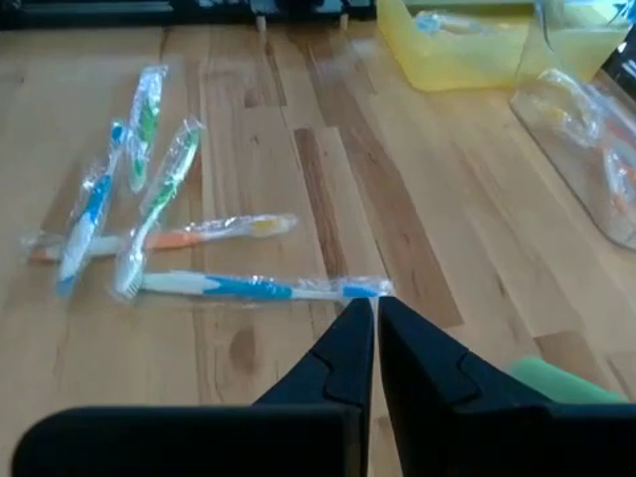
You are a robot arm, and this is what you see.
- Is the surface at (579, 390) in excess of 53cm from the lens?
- No.
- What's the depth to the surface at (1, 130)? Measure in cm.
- 39.7cm.
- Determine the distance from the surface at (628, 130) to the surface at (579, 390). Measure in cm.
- 28.6cm.
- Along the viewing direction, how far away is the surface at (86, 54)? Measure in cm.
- 48.0cm.
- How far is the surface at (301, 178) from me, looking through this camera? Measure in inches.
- 14.8in.
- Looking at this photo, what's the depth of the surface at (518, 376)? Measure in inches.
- 10.1in.
